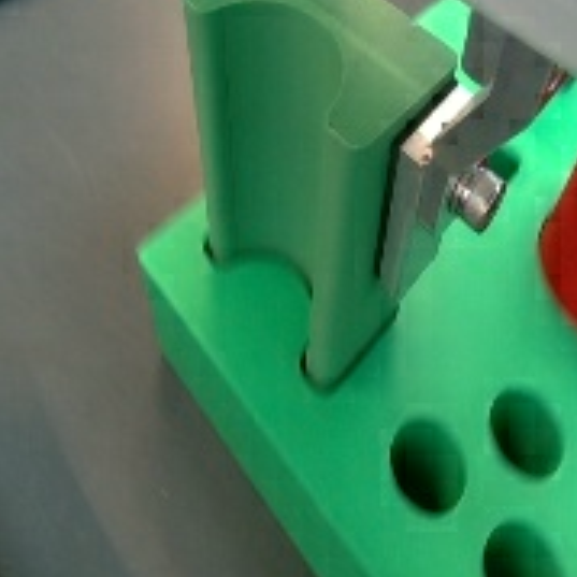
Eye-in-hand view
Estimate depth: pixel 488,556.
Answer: 0.152 meters
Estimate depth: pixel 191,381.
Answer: 0.192 meters
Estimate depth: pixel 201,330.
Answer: 0.160 meters
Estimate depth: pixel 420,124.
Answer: 0.113 meters
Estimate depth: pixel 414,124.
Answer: 0.113 meters
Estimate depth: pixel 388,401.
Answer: 0.151 meters
